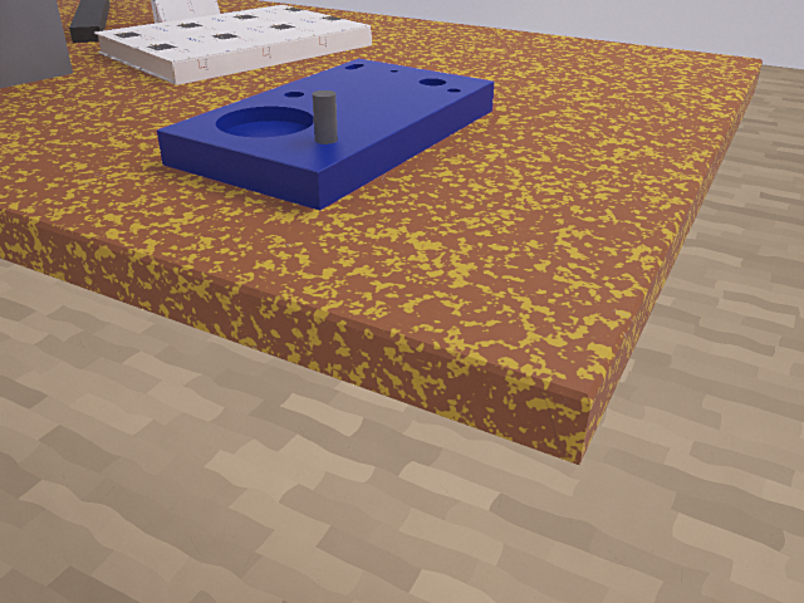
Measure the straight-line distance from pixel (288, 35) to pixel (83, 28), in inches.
Around 7.3 in.
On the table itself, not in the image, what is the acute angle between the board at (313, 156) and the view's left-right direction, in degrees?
Around 58 degrees.
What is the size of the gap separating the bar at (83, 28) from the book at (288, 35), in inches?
Around 1.5 in.
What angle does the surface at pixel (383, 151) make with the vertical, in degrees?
Around 0 degrees.
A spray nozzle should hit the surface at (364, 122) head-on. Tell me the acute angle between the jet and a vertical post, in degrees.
Around 0 degrees.
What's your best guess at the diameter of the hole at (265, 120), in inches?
Around 2.1 in.
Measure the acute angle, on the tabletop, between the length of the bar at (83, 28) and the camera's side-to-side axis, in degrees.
Around 73 degrees.
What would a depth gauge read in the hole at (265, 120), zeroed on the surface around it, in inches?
Around 0.3 in.
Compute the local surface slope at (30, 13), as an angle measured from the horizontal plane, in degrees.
Around 90 degrees.
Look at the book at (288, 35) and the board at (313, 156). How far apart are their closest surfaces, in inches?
Around 3.5 in.
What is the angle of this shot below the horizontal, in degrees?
Around 32 degrees.
